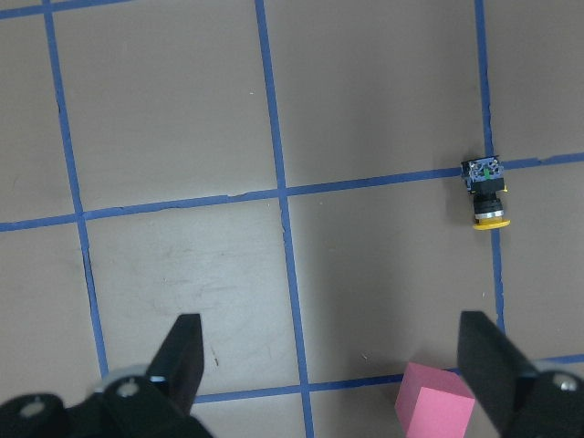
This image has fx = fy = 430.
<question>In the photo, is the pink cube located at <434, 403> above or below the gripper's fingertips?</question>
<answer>below</answer>
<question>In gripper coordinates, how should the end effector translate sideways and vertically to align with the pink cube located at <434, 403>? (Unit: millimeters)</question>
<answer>125 millimeters to the right; 212 millimeters down</answer>
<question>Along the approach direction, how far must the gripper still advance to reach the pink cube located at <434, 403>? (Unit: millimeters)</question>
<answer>252 millimeters</answer>
